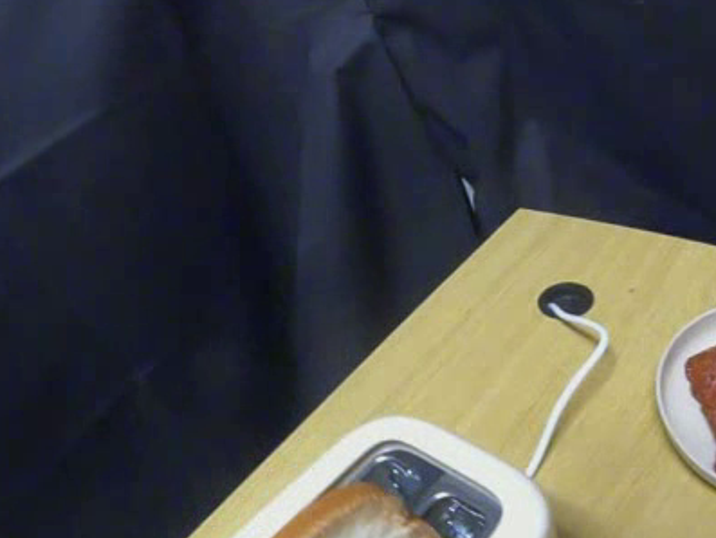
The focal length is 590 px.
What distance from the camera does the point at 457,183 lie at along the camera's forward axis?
39.66 inches

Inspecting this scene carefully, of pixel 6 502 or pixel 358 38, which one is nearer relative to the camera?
pixel 6 502

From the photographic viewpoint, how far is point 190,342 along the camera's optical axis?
82.5 cm

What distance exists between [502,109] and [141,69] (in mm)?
544

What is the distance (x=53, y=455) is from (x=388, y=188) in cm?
69.4

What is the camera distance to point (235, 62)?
823 millimetres

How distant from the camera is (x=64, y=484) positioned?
2.344 feet

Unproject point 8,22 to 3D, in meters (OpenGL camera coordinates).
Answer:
(-0.460, 0.406, -0.621)

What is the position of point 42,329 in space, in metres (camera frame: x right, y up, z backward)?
(-0.415, -0.070, -0.699)

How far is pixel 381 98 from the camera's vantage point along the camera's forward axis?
0.91 metres

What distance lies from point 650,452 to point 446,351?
231 mm

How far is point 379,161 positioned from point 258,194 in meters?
0.20

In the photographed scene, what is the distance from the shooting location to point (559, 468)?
1.293ft

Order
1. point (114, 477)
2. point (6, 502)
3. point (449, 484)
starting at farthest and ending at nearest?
point (114, 477) > point (6, 502) > point (449, 484)

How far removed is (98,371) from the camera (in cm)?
74.6

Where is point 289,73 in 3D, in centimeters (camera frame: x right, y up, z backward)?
(-10.5, 34.4, -85.3)

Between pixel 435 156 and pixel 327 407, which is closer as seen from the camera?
pixel 327 407

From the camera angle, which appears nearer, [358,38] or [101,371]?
[101,371]

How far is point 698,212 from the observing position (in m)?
0.72

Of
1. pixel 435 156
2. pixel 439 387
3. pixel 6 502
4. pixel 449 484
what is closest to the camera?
pixel 449 484

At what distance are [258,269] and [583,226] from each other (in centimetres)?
47.3

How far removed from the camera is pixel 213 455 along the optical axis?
856mm

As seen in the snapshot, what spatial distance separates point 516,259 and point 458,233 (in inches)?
15.05
